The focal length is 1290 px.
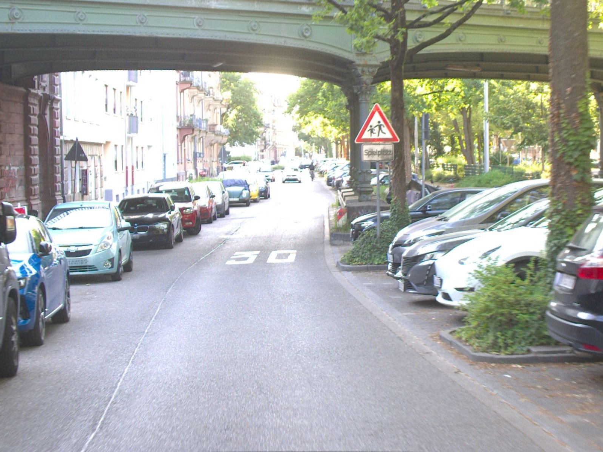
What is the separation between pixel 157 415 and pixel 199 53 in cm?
3085

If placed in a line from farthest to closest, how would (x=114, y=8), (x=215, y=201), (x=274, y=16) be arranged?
(x=215, y=201) > (x=274, y=16) > (x=114, y=8)

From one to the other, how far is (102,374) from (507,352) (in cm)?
368

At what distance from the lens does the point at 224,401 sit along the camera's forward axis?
9.83m

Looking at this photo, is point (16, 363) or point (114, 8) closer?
point (16, 363)

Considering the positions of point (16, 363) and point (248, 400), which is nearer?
point (248, 400)

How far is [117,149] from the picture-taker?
6154 cm

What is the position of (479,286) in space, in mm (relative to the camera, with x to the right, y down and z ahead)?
(1951, 654, 14188)

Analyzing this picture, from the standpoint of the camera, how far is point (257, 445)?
825 cm

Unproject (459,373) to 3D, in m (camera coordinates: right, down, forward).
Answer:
(1.36, 1.26, 11.11)

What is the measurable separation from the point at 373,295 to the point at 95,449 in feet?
36.8

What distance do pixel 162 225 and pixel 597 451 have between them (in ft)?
87.6

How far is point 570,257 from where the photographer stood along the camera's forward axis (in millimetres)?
10501

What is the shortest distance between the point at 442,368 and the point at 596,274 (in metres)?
2.07

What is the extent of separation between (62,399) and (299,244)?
73.9 ft

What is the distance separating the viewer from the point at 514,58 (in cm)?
4248

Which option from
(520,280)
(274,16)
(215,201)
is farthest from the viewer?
(215,201)

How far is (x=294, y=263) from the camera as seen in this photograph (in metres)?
26.4

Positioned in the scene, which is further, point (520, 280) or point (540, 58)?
point (540, 58)

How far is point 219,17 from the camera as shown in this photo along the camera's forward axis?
3207 centimetres

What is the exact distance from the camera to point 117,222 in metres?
25.9

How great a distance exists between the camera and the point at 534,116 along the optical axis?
63.8 metres

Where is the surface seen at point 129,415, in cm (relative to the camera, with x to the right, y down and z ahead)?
(-123, 135, 922)
